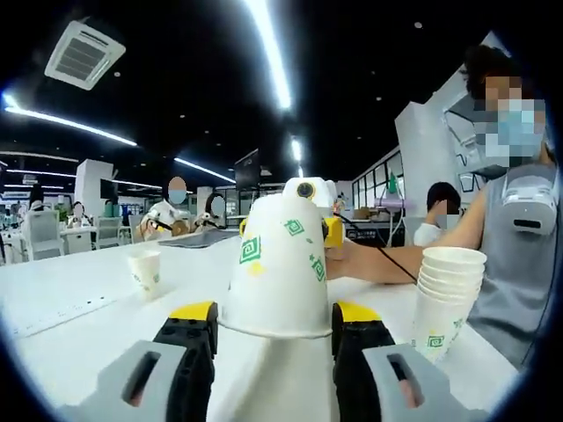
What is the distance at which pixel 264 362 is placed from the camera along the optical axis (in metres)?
0.146

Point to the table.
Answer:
(79, 290)

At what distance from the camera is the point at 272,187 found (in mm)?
5643

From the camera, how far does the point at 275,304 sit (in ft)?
0.275

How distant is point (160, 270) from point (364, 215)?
11.690 ft

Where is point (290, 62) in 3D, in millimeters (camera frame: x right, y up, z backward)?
(132, 1923, -1659)

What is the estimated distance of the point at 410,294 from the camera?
262mm

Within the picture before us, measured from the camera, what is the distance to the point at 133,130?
258.6cm

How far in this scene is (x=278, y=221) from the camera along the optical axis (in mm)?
106

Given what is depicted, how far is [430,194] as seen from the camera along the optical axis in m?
0.898

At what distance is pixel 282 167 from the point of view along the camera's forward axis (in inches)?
218.66

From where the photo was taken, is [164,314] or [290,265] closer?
[290,265]

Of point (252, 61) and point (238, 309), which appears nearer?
point (238, 309)

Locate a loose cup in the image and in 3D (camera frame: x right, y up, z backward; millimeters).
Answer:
(145, 273), at (-226, -89, -245)

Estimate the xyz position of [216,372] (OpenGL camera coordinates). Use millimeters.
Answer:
(-59, -142, -124)

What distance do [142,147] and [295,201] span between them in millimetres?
5026

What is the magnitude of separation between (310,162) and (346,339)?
18.853ft

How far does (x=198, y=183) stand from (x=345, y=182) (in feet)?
16.427

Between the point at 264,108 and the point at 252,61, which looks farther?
the point at 264,108
